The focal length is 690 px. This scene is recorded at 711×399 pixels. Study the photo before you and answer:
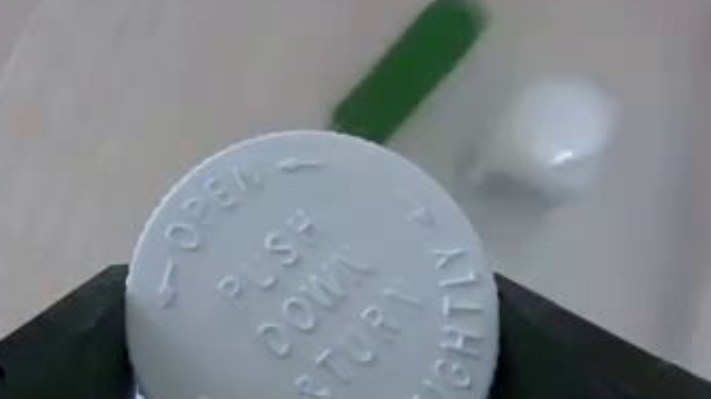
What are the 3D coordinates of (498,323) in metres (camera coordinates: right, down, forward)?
(0.019, 0.017, 0.097)

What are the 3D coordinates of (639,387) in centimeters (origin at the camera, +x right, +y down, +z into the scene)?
(2.8, 1.9, 7.5)

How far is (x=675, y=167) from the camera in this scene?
0.387 metres

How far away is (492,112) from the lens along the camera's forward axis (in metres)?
0.397

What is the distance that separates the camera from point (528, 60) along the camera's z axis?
0.406 m

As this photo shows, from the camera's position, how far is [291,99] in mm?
399

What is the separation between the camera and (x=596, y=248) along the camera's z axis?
375 millimetres

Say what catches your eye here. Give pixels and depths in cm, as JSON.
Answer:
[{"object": "white pill bottle", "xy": [310, 321], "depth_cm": 9.4}]

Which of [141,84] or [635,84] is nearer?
[141,84]

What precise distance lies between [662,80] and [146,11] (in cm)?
28.0

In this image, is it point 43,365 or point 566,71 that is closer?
point 43,365

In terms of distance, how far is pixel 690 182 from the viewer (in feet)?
1.260

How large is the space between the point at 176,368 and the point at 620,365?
0.174ft

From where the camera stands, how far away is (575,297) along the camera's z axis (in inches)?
14.47

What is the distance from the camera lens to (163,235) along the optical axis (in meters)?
0.096

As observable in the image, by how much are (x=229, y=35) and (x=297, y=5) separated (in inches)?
2.63

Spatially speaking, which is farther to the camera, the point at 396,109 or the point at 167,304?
the point at 396,109

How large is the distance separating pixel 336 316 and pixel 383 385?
0.035 ft
